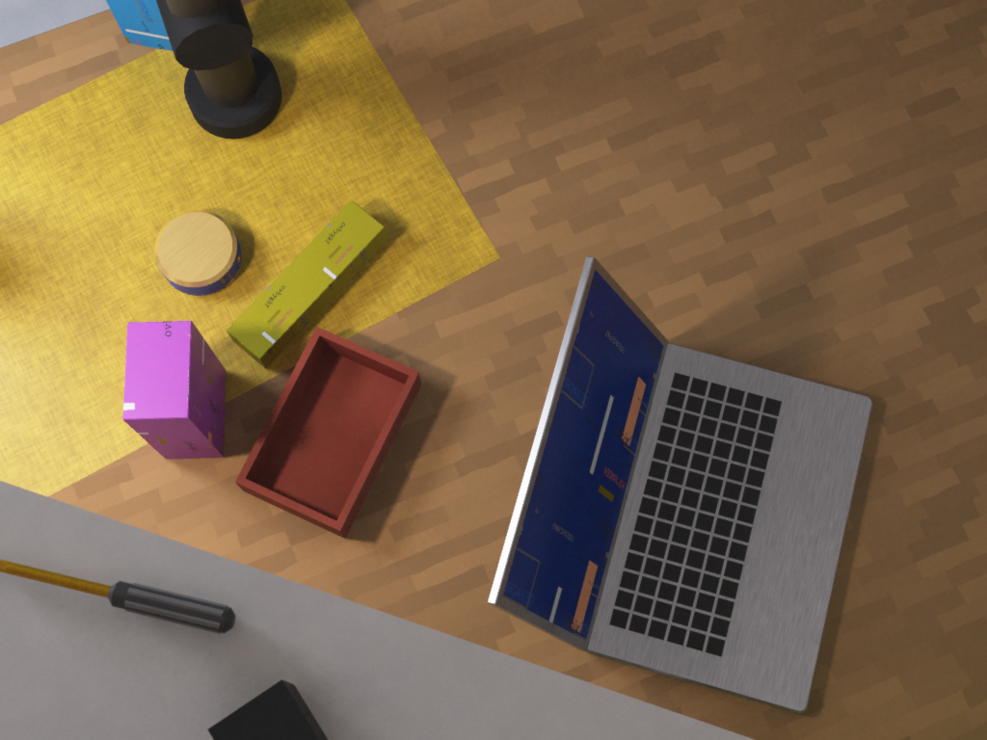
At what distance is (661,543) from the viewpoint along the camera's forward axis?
4.379ft

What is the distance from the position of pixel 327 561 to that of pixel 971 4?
0.93m

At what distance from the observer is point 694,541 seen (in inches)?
52.57

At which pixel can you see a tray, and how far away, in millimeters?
(330, 432), 1377 millimeters

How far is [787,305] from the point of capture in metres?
1.42

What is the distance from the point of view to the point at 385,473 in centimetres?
136.8

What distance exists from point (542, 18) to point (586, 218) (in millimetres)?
242

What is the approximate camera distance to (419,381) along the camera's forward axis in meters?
1.37

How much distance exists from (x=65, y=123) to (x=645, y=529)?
2.487ft

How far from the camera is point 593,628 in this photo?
4.308 feet

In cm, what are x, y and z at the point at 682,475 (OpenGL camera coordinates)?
(18.8, -10.5, -135.4)

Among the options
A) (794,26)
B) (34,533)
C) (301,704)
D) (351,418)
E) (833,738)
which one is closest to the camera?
(301,704)

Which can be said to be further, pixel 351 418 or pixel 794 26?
pixel 794 26

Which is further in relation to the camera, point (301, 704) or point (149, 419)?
point (149, 419)

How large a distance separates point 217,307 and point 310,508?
0.24 meters

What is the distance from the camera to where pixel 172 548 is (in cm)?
69.8

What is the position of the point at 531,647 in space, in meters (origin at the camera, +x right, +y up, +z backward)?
(0.037, -0.269, -1.320)

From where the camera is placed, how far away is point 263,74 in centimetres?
145.4

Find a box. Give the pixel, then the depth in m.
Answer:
(307, 284), 1.385 m
